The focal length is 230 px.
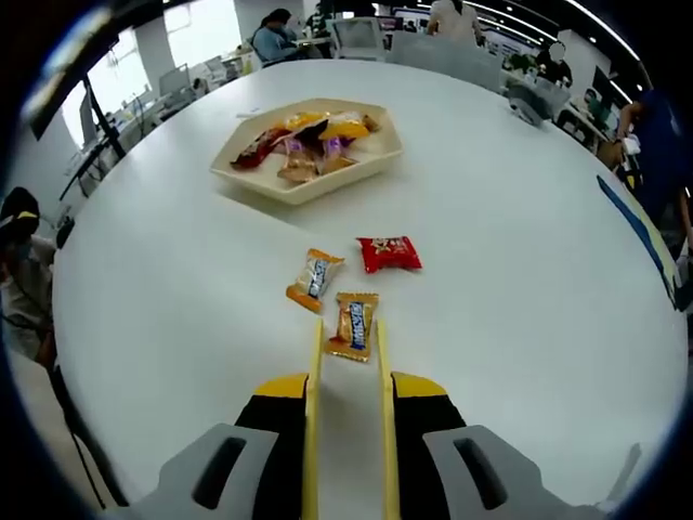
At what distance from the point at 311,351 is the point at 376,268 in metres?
0.069

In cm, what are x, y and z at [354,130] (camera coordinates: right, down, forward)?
(0.4, -14.3, 20.8)

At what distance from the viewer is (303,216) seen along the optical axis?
190 mm

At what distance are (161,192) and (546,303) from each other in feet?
1.540

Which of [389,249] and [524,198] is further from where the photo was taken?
[524,198]

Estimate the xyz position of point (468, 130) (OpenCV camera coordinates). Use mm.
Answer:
(189, -221, 285)

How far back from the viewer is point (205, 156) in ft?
0.861

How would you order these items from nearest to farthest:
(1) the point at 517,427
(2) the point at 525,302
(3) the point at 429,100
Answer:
1. (1) the point at 517,427
2. (2) the point at 525,302
3. (3) the point at 429,100

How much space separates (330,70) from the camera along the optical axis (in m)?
0.493

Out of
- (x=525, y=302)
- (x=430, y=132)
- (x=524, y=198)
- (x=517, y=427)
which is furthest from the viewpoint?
(x=430, y=132)

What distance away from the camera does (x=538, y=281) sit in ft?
0.510

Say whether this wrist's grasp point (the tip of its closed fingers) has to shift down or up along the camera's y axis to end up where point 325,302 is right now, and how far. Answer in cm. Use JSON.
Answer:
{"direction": "up", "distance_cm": 3.2}

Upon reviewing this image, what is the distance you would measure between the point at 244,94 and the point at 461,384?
27.62 inches

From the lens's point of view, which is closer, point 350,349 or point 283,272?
point 350,349

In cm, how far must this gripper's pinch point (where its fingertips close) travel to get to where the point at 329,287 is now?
5.8

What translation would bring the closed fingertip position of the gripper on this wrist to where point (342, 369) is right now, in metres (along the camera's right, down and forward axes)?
(-0.016, 0.007, 0.003)

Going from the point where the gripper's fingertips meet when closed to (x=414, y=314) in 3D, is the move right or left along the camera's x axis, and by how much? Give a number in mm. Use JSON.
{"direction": "right", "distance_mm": 31}

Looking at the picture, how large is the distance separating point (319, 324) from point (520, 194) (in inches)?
10.48

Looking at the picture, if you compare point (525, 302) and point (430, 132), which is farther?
point (430, 132)

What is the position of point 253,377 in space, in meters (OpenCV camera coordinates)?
(-0.062, 0.071, 0.127)

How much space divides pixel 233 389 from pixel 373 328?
0.103 metres

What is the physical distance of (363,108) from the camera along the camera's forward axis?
0.248 metres

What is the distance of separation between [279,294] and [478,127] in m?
0.403

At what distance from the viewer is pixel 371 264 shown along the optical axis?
151mm

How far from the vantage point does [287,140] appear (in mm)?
209

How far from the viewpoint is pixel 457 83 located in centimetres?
46.8

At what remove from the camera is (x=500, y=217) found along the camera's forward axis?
19.1 centimetres
